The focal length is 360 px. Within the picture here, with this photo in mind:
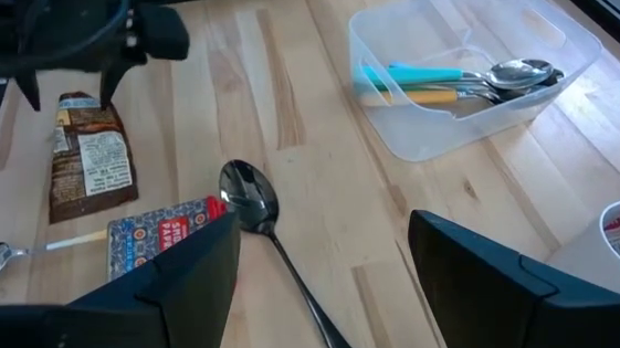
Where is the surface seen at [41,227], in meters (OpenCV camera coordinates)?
(-0.236, 0.047, 0.305)

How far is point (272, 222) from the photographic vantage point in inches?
12.12

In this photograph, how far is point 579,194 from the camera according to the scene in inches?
13.05

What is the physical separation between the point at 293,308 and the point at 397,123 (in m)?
0.179

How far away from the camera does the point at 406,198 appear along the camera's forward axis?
327 millimetres

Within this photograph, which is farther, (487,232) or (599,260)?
(487,232)

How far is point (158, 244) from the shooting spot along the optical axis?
0.832ft

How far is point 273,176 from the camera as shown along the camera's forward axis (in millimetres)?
338

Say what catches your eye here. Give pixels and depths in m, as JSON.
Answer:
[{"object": "packet", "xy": [88, 171], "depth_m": 0.323}, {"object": "dark-handled spoon", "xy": [247, 199], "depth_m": 0.301}]

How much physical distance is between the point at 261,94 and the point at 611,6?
46.2cm

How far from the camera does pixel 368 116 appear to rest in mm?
367

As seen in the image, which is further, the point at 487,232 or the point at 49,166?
the point at 49,166

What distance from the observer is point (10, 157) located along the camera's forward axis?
34.4 cm

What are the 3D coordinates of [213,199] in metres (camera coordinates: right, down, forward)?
(-0.074, 0.019, 0.274)

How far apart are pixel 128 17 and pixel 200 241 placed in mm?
282

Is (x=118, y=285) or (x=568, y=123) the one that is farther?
(x=568, y=123)

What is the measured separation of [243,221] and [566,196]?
29.0cm

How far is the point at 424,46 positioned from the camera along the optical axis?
43.9 centimetres
